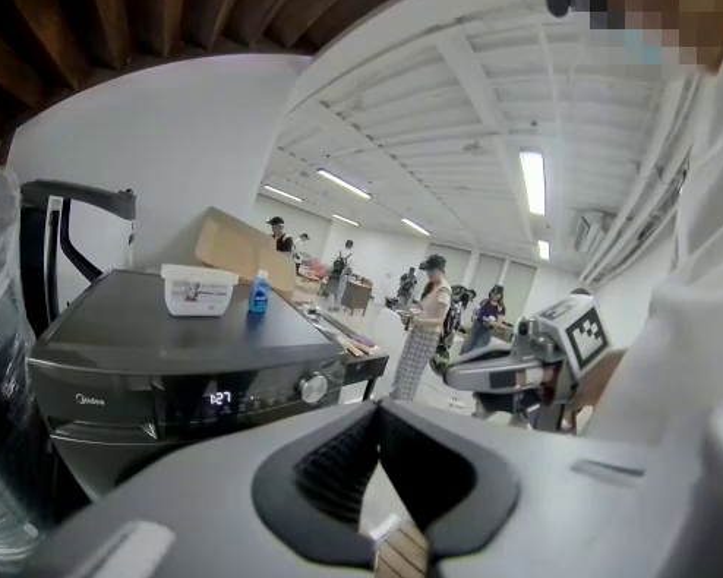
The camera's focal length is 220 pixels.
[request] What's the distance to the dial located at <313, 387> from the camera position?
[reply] 0.42 m
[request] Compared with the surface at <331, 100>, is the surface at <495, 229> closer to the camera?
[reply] No
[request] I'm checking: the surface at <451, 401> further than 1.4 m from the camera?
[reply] Yes
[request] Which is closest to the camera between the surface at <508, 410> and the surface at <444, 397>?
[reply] The surface at <508, 410>
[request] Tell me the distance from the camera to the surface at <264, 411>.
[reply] 0.36 m
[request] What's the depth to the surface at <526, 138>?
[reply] 1.41 m
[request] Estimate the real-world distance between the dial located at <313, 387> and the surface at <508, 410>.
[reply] 0.34 m
